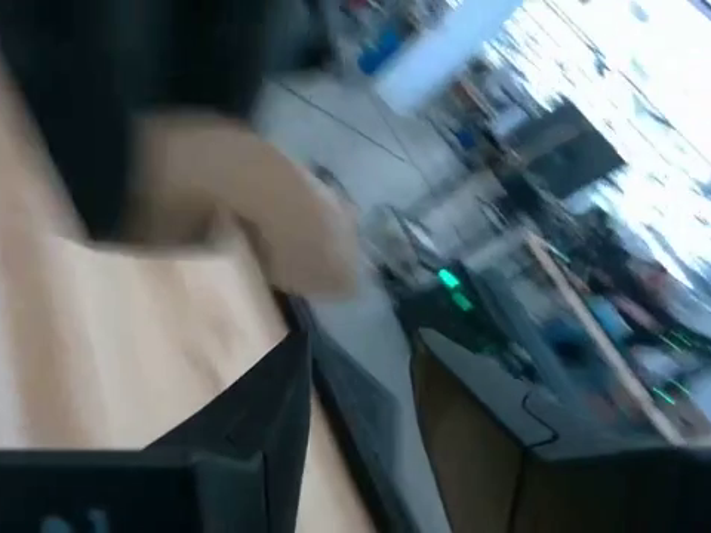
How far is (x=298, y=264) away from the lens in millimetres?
86

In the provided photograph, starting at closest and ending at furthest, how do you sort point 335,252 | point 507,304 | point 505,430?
point 505,430
point 335,252
point 507,304

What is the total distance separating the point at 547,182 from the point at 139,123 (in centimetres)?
334.9

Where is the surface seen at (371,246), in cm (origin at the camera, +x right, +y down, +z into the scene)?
(9.4, -13.1, 316.4)

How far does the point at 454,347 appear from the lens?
9.5 cm

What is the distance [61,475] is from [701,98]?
173.85 inches

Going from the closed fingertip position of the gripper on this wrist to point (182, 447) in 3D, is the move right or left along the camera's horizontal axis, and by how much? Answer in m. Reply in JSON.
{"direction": "left", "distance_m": 0.022}

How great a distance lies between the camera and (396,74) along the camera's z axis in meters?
4.911

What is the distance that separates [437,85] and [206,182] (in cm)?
498.7

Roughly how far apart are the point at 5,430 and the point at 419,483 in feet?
6.732

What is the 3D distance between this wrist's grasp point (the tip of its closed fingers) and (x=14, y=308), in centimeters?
22.2

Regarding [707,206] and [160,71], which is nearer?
[160,71]

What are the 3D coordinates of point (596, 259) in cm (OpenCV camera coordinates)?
(140.2, -3.9, 291.8)

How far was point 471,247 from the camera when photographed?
342.9 centimetres

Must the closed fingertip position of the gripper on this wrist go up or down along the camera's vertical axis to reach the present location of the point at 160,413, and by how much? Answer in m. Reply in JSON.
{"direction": "down", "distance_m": 0.068}

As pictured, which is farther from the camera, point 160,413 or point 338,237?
point 160,413

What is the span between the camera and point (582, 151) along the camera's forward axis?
10.010 feet

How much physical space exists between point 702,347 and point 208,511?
3.407 m

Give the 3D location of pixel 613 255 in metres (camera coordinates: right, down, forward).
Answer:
(1.502, -0.065, 2.918)

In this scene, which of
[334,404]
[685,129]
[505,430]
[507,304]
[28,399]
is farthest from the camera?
[685,129]

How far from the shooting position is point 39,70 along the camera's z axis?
80 mm

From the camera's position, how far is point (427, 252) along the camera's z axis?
11.419 feet

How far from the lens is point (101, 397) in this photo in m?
0.248

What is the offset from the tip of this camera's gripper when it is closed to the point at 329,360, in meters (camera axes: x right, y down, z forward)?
(-0.025, 0.064, 0.311)

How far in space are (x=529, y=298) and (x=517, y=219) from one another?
52.5 centimetres

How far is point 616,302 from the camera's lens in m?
2.788

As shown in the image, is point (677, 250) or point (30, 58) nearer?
point (30, 58)
